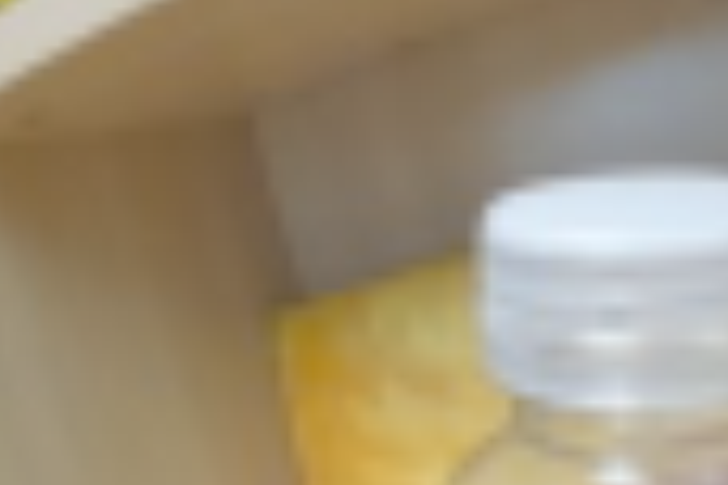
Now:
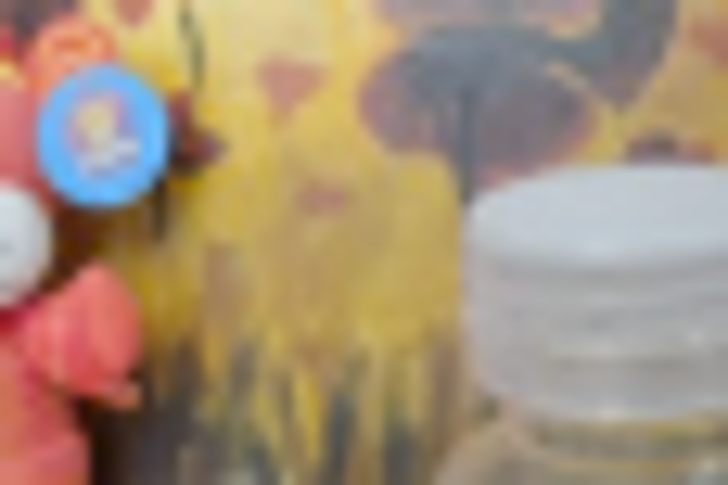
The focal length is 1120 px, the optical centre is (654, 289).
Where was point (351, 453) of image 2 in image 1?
out of view
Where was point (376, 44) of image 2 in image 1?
out of view
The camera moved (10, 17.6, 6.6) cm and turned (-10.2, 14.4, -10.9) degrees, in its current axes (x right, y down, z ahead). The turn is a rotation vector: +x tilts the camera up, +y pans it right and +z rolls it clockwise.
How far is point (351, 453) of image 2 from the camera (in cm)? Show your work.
Match in image 1: out of view, so can't triangulate
Estimated depth ≈ 42.6 cm
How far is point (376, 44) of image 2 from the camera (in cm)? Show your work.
Match in image 1: out of view, so can't triangulate
Estimated depth ≈ 40.9 cm
